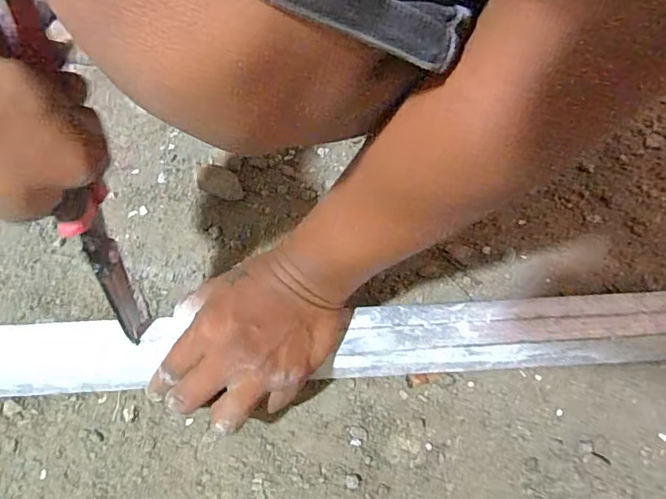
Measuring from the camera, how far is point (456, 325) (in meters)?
0.344

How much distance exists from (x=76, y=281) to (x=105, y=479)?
16.1 cm

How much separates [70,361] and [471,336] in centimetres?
26.5

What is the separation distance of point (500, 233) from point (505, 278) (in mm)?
44

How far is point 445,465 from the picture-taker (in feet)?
1.062

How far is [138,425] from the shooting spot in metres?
0.331

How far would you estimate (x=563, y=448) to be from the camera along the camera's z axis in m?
0.335

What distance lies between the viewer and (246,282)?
0.302 m

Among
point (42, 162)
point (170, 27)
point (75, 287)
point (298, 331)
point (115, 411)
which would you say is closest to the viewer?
point (170, 27)

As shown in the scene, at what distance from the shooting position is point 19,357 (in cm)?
31.5

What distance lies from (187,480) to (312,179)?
27.1 centimetres

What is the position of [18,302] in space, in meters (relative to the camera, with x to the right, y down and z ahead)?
(-0.248, 0.042, 0.384)

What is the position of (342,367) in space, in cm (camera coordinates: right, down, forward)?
(0.6, 8.0, 34.0)

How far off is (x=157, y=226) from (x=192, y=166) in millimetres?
75

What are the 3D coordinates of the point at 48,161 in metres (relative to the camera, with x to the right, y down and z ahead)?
(-0.121, -0.037, 0.210)

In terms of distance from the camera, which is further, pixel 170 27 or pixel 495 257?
pixel 495 257

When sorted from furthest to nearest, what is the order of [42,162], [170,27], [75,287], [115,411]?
[75,287] → [115,411] → [42,162] → [170,27]

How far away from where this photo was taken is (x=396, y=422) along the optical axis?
34.1cm

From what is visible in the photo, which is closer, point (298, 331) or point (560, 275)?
point (298, 331)

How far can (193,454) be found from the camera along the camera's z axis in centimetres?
32.2

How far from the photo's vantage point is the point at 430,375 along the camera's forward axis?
1.179ft

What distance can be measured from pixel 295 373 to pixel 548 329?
6.86 inches

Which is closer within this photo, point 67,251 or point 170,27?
point 170,27
